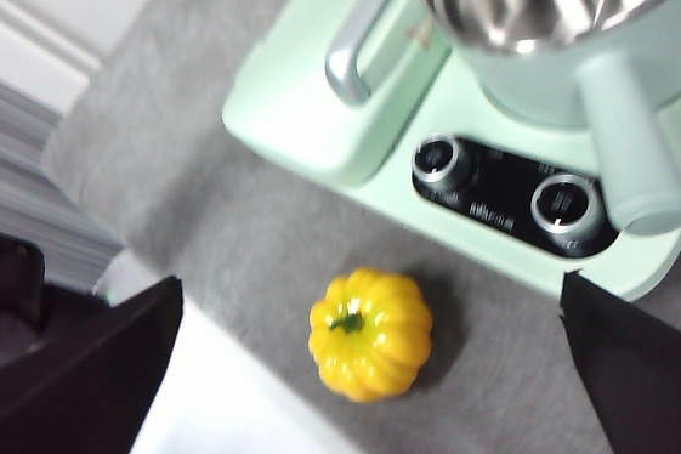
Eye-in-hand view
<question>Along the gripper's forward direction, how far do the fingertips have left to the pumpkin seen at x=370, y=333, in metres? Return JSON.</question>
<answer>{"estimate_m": 0.171}</answer>
